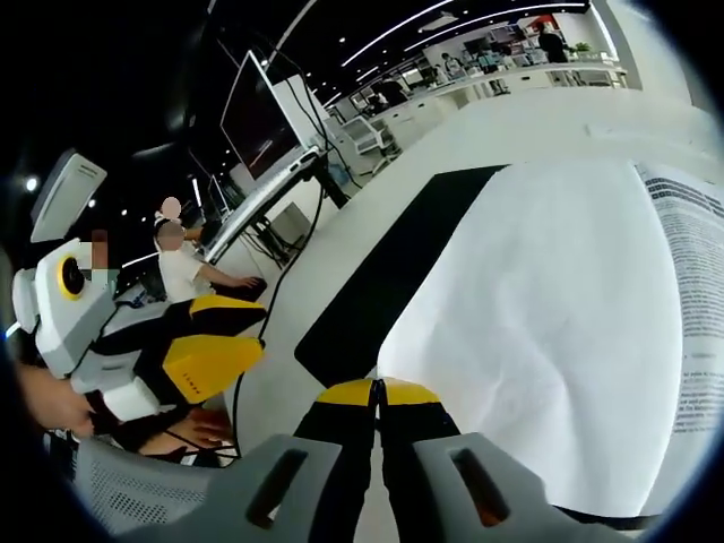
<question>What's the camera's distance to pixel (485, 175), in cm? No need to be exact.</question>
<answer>approximately 26 cm</answer>
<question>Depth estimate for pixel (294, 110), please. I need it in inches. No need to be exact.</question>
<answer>approximately 131 in</answer>
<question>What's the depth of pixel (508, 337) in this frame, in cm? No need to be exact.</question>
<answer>approximately 12 cm</answer>
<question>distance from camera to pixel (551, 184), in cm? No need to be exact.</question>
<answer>approximately 18 cm</answer>
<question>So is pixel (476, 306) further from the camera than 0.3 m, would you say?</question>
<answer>no</answer>
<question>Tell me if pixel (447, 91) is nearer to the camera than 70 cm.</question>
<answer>no</answer>
